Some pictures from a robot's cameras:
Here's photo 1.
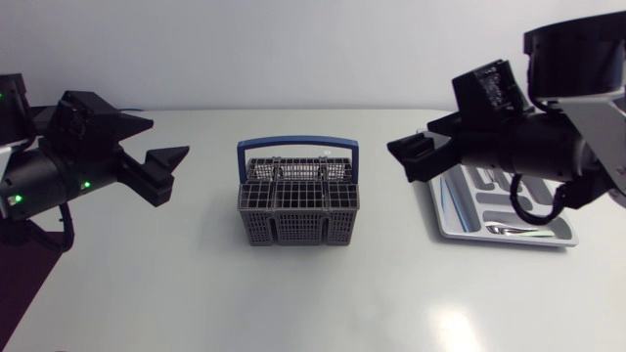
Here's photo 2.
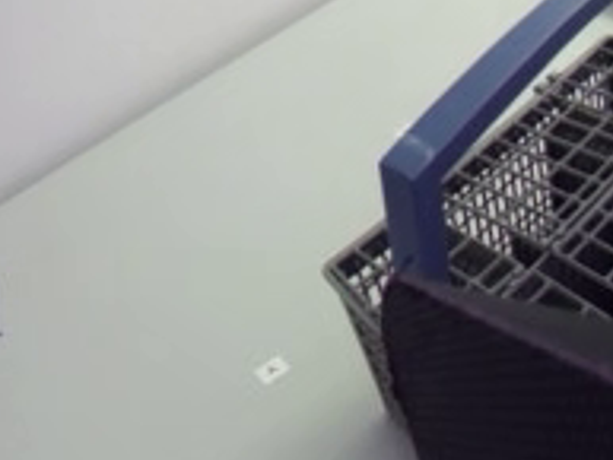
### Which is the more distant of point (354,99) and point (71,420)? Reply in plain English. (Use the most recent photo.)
The farther one is point (354,99).

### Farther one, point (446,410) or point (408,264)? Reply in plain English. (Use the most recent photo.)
Point (408,264) is further away.

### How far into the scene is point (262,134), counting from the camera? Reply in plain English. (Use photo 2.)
Roughly 0.630 meters from the viewpoint.

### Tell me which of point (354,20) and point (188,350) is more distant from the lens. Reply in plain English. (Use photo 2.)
Looks like point (354,20).

